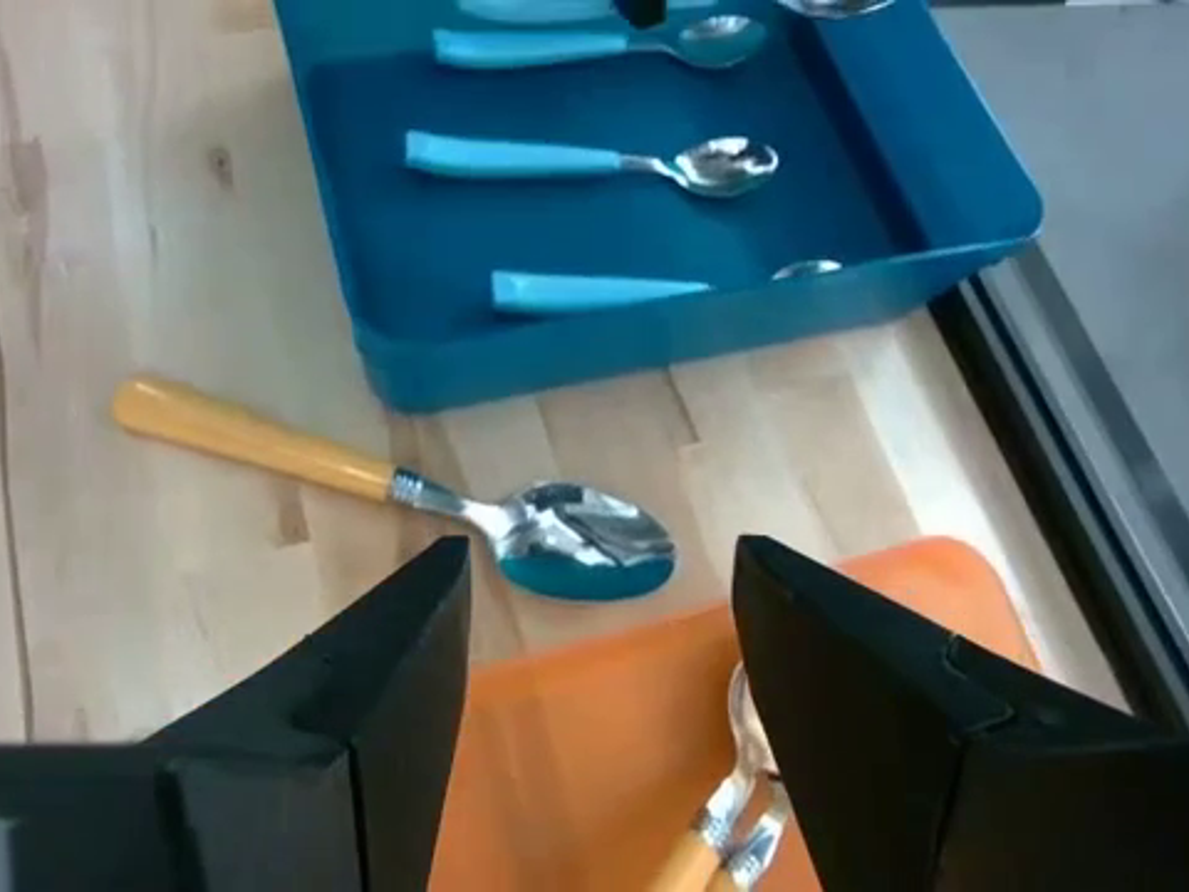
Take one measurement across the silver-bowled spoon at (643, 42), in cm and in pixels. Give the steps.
Actual size ~ 15.3 cm
Opposite edges: (434, 42), (764, 42)
Apparent size = 764 - 434 = 330 px
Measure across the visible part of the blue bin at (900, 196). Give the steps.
Actual size ~ 25.9 cm
Opposite edges: (324, 212), (971, 85)
Apparent size = sqrt((971 - 324)**2 + (212 - 85)**2) = 659 px
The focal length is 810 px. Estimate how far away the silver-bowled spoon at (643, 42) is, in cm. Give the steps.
Distance = focal length * actual size / apparent size = 810 * 15.3 / 330 = 37.6 cm
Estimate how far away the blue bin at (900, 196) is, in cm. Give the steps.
Distance = focal length * actual size / apparent size = 810 * 25.9 / 659 = 31.8 cm
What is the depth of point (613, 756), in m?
0.256
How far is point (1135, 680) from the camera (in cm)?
29.4
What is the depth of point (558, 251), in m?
0.323
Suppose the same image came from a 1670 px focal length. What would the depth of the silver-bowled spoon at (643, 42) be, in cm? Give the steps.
Distance = focal length * actual size / apparent size = 1670 * 15.3 / 330 = 77.4 cm
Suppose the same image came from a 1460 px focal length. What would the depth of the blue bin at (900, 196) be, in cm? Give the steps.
Distance = focal length * actual size / apparent size = 1460 * 25.9 / 659 = 57.4 cm
